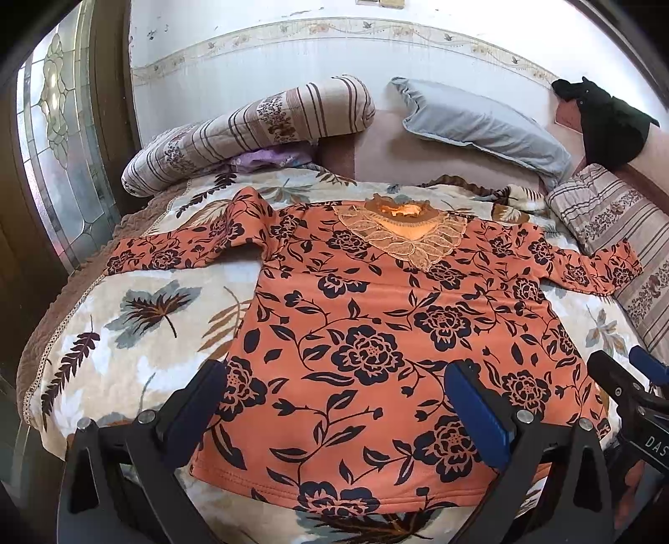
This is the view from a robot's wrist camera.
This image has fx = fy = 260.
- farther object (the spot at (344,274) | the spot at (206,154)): spot at (206,154)
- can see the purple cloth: Y
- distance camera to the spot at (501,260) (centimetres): 40.7
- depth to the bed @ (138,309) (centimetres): 30.1
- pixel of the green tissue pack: not in this picture
